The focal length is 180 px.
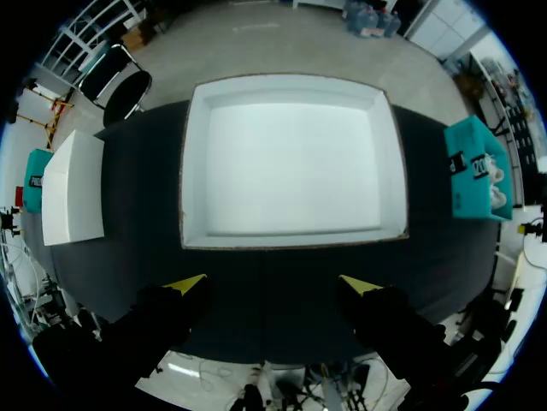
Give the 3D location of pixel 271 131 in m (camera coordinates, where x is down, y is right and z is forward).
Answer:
(-0.163, -0.008, 0.347)

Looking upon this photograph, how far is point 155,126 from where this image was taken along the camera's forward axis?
0.350 meters

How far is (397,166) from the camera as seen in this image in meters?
0.268

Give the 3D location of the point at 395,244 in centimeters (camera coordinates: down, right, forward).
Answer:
(7.8, 28.0, 34.8)

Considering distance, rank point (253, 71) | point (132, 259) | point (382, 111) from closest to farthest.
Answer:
point (382, 111) → point (132, 259) → point (253, 71)

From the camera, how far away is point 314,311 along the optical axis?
0.348 meters

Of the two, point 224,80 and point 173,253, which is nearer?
point 224,80

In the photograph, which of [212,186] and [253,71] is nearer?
[212,186]

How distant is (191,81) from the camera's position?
0.605 meters

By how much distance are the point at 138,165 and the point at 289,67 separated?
720mm

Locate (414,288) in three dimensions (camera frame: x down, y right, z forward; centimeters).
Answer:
(20.9, 37.6, 34.7)

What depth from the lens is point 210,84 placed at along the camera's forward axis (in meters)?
0.256

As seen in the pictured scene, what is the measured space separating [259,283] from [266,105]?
0.379 meters

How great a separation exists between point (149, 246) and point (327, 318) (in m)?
0.450

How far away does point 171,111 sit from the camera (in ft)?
1.150

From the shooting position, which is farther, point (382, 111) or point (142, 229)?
point (142, 229)

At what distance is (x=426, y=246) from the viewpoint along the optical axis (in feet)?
1.141

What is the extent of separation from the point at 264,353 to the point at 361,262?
32.4 centimetres

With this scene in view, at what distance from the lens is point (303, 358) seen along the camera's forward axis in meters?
0.347

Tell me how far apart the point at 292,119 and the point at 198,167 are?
216 mm

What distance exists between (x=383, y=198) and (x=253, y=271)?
12.19 inches

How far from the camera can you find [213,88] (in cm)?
27.1

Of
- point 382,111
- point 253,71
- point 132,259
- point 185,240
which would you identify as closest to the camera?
point 185,240
